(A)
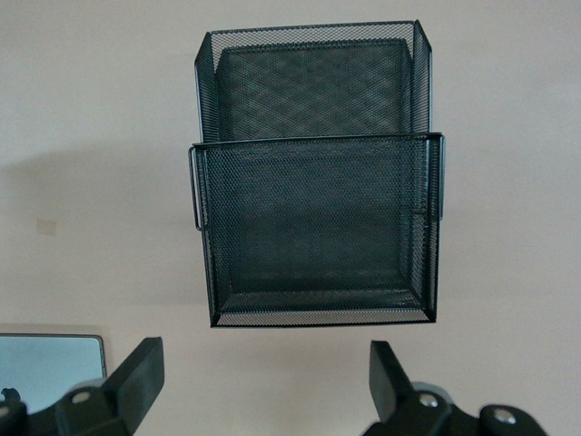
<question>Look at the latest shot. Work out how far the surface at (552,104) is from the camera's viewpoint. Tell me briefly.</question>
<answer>Depth: 47.5 cm.</answer>
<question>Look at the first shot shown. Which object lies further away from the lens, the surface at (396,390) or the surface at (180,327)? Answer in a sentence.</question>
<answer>I'd go with the surface at (180,327).</answer>
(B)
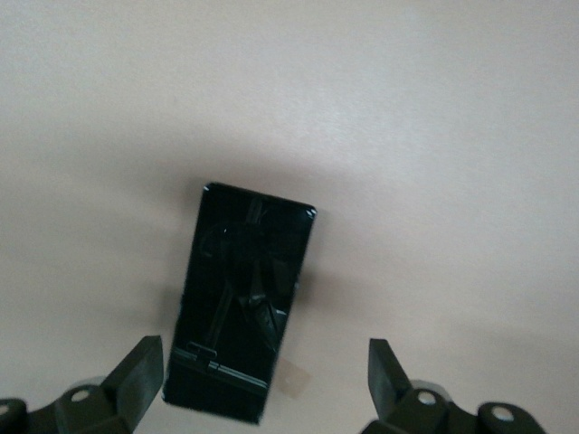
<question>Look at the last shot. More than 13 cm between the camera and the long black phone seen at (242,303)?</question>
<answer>yep</answer>
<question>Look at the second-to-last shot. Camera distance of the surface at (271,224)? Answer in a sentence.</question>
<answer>It's about 51.5 cm away.</answer>
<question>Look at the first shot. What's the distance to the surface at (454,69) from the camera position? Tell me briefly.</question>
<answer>Around 47.3 cm.</answer>
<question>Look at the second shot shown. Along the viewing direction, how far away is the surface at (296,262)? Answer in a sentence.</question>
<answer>Its depth is about 21.5 cm.</answer>
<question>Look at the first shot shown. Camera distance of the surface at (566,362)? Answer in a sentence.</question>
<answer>The camera is 53.5 cm from the surface at (566,362).</answer>
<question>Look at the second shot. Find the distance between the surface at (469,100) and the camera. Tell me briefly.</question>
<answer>About 21.5 cm from the camera.</answer>
